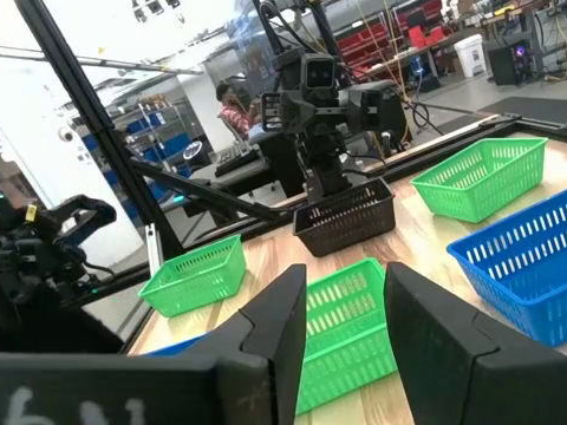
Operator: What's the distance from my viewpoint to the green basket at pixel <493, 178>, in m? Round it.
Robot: around 0.48 meters
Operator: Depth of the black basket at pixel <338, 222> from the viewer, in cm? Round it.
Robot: around 55 centimeters
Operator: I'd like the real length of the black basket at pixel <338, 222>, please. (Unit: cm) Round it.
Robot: around 14 centimeters
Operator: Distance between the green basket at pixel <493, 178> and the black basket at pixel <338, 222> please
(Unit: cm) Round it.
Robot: around 21 centimeters
